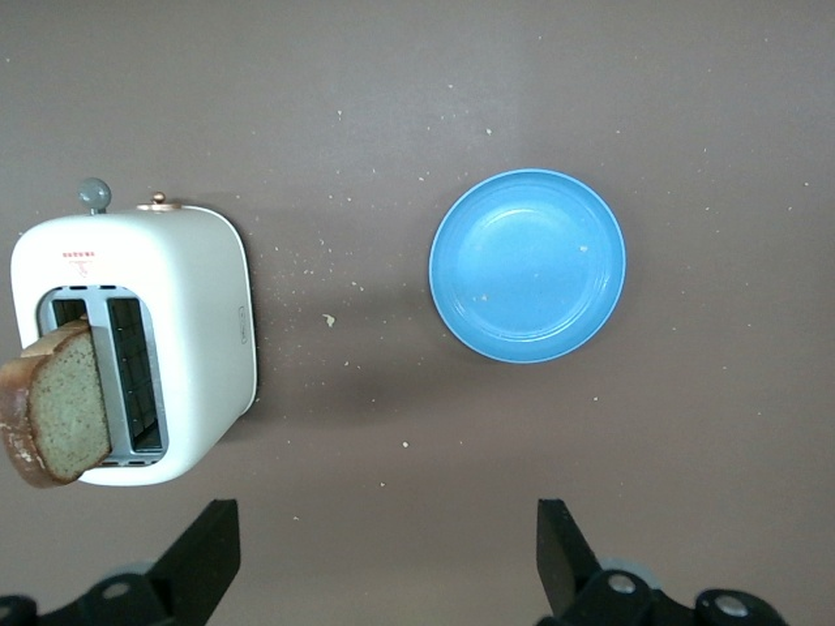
[request] Would turning the camera right reduce the error in centring the toaster?
[reply] no
[request] After exchanging the two side halves of this picture, would the left half contain the toaster?
[reply] no
